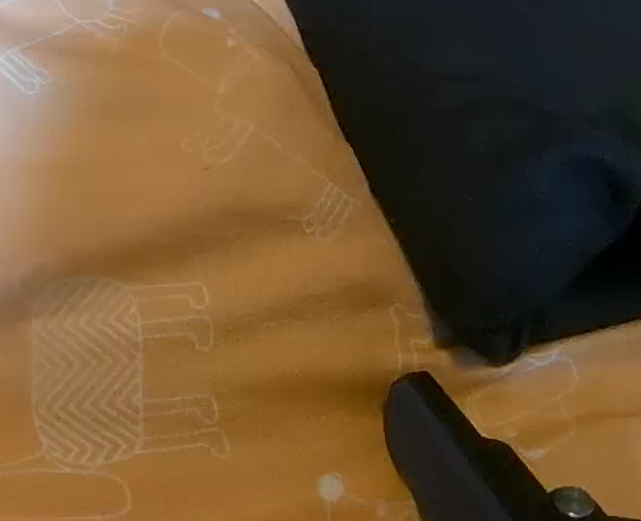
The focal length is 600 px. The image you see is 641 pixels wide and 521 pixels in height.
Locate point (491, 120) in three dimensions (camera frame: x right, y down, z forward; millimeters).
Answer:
(42, -31, 136)

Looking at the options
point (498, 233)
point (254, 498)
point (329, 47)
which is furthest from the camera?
point (329, 47)

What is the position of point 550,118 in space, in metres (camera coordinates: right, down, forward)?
(0.059, -0.033, 0.140)

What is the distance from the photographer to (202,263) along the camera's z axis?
0.385 ft

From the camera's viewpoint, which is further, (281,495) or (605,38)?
(605,38)

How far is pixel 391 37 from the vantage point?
159 millimetres

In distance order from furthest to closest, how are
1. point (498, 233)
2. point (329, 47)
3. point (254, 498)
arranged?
point (329, 47)
point (498, 233)
point (254, 498)

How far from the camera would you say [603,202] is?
120 millimetres

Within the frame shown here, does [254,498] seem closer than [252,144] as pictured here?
Yes

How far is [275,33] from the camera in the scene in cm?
16.8

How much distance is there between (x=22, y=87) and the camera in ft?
0.417

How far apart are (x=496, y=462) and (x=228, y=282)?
6.1cm

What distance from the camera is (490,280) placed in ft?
0.400

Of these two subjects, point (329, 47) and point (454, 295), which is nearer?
point (454, 295)

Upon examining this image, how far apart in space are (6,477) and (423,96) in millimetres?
124

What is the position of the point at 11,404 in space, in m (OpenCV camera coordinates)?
(-0.052, 0.026, 0.092)

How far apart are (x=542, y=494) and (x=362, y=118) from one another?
10.0 centimetres

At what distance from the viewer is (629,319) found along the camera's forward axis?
0.447 ft

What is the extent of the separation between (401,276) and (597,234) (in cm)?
4.5

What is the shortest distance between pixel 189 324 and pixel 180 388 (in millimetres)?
13

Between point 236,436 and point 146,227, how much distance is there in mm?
45

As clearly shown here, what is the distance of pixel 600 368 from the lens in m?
0.130

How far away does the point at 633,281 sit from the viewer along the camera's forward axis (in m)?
0.131
